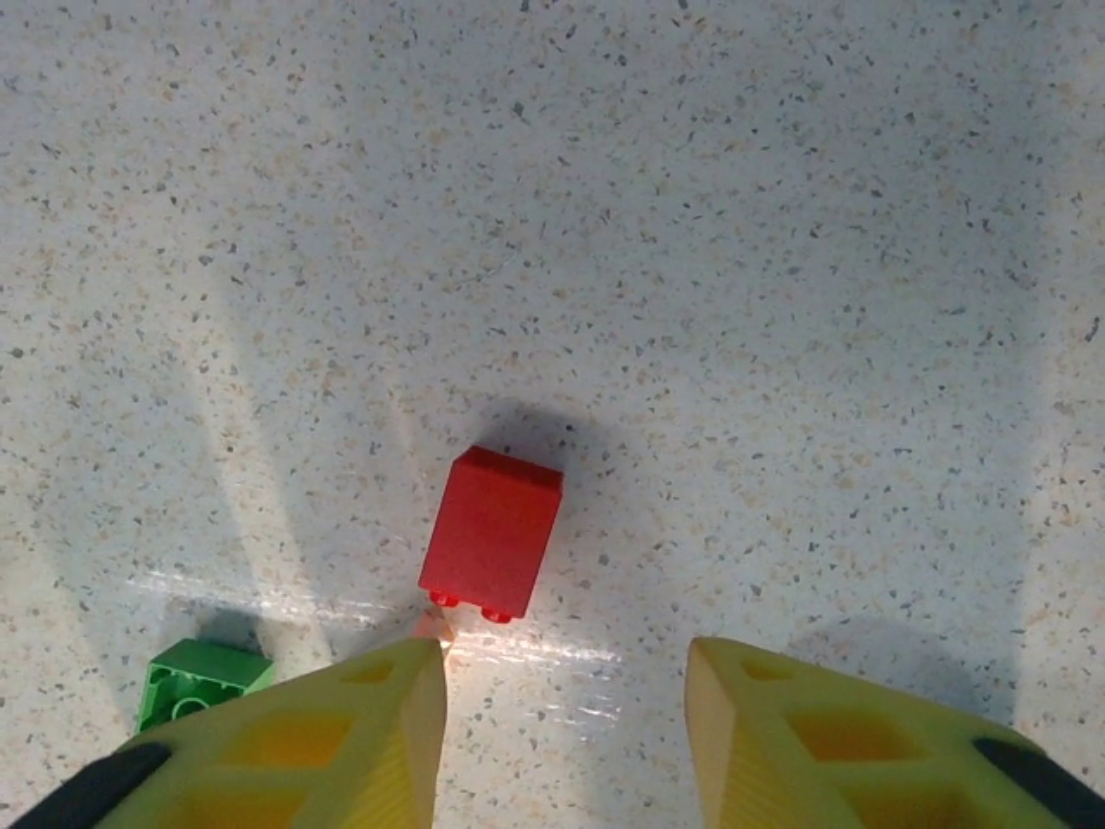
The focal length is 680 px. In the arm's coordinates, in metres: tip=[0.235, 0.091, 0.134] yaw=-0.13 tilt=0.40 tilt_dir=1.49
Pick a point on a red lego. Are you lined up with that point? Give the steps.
Red lego: at (492, 532)
Going straight down, the gripper lands at: (570, 507)
Gap right in the image ≈ -0.022 m
Gap up in the image ≈ -0.002 m
Image right, in the arm's axes = (cos(yaw), sin(yaw)) = (cos(-0.13), sin(-0.13)) = (0.992, -0.130)
Image up, in the arm's axes = (-sin(yaw), cos(yaw)) = (0.130, 0.992)
Move = gap right × image right + gap up × image up = -0.022 × (0.992, -0.130) + (-0.002) × (0.130, 0.992) = (-0.022, 0.001) m
Goal = tip + move = (0.235, 0.091) + (-0.022, 0.001) = (0.213, 0.092) m
Distance to move = √((-0.022)² + 0.001²) = 0.022 m
Lined up (within 0.02 m)? 0.022 ≥ 0.02, so no
